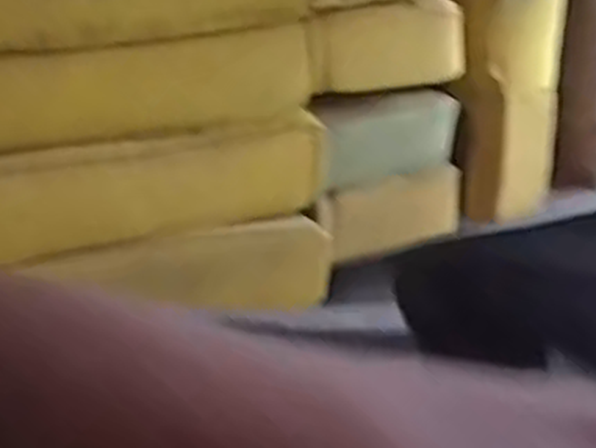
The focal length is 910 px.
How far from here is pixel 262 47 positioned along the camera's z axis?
3.397 ft

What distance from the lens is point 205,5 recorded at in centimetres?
99.1

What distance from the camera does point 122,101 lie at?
99.4cm

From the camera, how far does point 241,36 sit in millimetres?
1024

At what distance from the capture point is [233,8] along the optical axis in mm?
1007

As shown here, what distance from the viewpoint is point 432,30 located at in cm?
111.1

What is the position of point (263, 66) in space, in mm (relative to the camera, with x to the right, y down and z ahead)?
(-41, -178, 1046)

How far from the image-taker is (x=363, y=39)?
1.081m

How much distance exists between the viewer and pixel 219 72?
1.024 m

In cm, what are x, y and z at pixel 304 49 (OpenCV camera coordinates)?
(0.6, -19.9, 105.7)

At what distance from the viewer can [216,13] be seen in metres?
1.000

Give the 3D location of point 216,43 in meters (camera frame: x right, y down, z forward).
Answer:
(-0.091, -0.199, 1.011)
